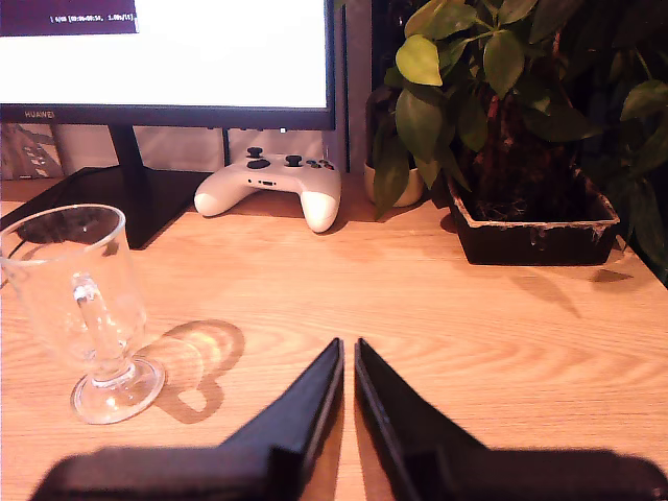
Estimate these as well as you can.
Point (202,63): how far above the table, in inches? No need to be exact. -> Its height is 6 inches.
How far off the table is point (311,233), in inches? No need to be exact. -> Its height is 0 inches.
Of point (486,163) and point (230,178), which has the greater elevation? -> It's point (486,163).
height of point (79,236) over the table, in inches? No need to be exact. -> It's 4 inches up.
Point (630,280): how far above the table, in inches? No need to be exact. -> Its height is 0 inches.
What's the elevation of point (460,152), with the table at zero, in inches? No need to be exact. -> Its height is 3 inches.
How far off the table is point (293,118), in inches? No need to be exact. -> It's 5 inches up.
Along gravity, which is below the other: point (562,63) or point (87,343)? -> Point (87,343) is lower.
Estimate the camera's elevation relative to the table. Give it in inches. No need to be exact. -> The camera is at 9 inches.
